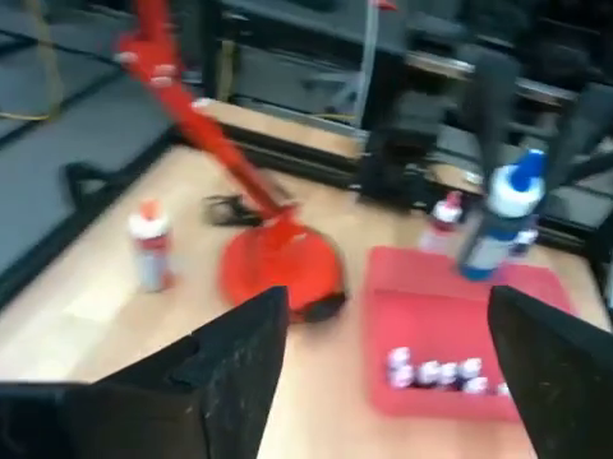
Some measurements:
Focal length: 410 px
How long would a straight line from the spot at (420, 276) to the spot at (272, 63) be?
A: 2.919 meters
B: 5.338 meters
A

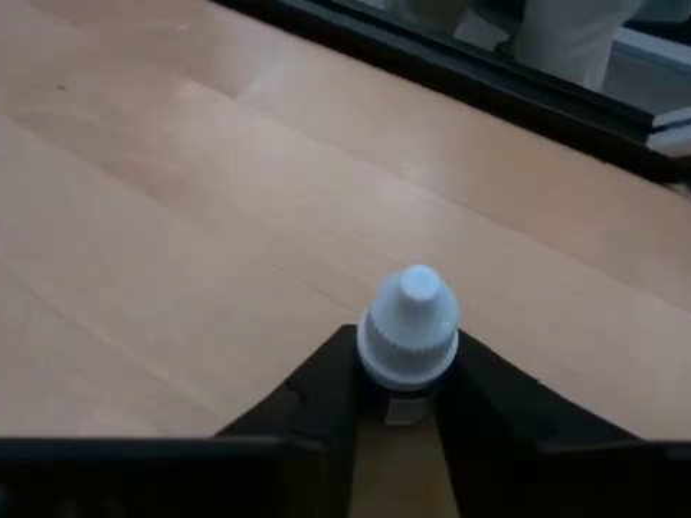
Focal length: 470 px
How long would a straight line from the spot at (212, 173) to the spot at (482, 222) be?
A: 0.179 meters
B: 0.388 meters
C: 0.083 meters
C

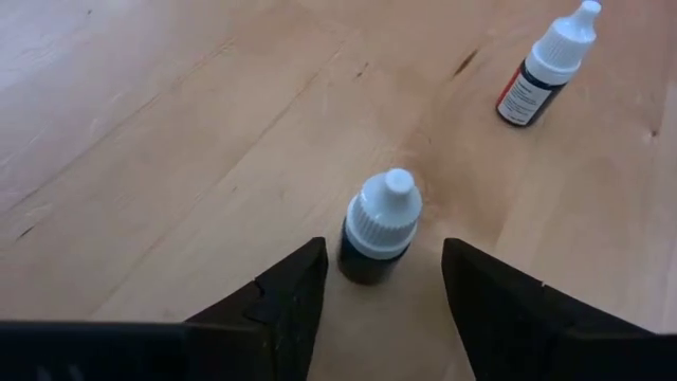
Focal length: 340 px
How long would a straight line from the spot at (565, 93) to the spot at (24, 301) be?
A: 0.131 meters
B: 0.321 meters
C: 0.205 meters
D: 0.084 meters
C

